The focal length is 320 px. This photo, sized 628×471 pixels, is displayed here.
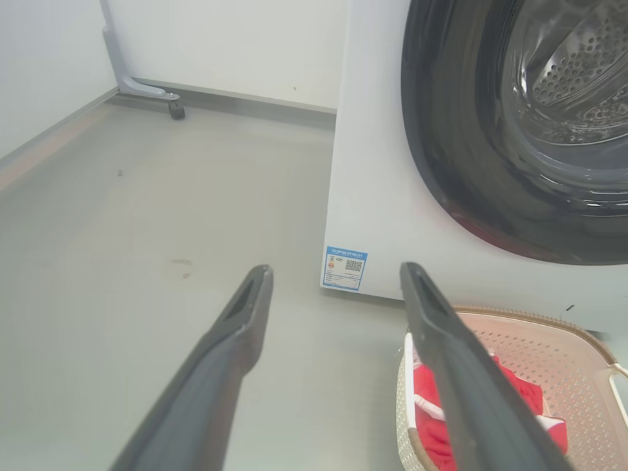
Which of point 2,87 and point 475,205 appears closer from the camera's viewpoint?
point 475,205

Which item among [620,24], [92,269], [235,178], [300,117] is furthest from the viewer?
[300,117]

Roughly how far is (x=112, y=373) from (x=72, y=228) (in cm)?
38.2

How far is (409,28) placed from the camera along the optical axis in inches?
11.03

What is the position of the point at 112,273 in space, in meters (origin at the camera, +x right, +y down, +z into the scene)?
(-0.386, 0.073, 0.639)

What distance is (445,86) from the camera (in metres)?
0.295

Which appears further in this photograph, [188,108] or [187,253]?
[188,108]

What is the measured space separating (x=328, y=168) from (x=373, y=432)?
0.685 m

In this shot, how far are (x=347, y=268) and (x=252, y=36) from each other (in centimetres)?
75.6

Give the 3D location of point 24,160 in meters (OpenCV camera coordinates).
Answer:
(-0.768, -0.199, 0.893)

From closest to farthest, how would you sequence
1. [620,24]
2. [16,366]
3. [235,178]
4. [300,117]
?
1. [620,24]
2. [16,366]
3. [235,178]
4. [300,117]

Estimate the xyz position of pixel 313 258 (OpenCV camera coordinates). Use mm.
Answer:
(1, 51, 684)

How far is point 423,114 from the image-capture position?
316 mm

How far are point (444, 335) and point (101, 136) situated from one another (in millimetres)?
1189

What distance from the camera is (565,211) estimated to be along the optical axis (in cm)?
34.3

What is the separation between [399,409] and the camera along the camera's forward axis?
391 mm

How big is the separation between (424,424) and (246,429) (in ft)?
0.821

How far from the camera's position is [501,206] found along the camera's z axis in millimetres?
357

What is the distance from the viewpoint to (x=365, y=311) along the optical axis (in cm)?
59.1

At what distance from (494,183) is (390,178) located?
12.0 cm

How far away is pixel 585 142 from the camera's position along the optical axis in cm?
32.9

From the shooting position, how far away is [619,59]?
0.293m
